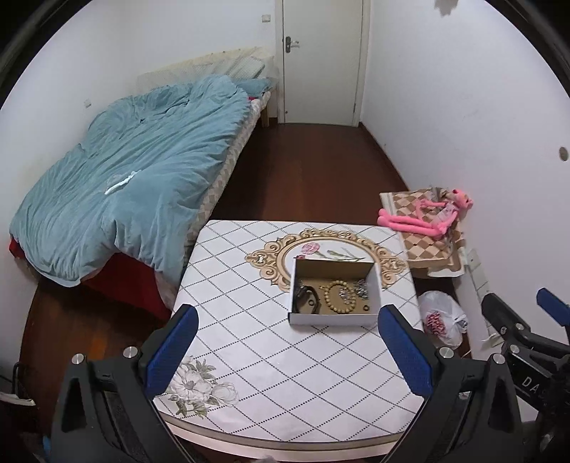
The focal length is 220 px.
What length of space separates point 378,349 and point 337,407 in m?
0.15

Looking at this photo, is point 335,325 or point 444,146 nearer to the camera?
point 335,325

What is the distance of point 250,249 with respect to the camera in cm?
55.4

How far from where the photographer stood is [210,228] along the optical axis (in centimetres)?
60.1

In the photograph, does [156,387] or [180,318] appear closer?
[156,387]

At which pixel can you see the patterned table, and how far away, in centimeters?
(249, 356), 38.5 centimeters

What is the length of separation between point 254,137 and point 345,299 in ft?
6.52

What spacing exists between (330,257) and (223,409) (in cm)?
42.3

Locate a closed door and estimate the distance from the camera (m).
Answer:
(321, 61), 1.652 m

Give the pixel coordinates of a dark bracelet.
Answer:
(306,301)

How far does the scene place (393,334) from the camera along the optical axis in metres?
0.09

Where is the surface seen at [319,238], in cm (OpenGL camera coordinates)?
(8.6, 0.9, -57.6)

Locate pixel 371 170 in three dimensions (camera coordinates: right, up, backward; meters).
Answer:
(0.694, 0.588, -1.628)

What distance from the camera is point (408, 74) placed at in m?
1.01

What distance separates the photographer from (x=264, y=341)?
40.7cm

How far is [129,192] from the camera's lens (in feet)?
1.46

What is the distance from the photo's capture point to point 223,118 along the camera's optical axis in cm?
89.4

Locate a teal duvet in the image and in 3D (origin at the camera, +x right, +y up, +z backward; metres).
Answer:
(135, 185), at (-0.398, 0.148, -0.464)

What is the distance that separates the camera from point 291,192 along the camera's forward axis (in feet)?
4.64

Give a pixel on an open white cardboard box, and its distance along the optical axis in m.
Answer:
[333,318], 0.381 m

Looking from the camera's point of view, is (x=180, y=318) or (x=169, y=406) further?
(x=169, y=406)

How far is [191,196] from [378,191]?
1.30 m
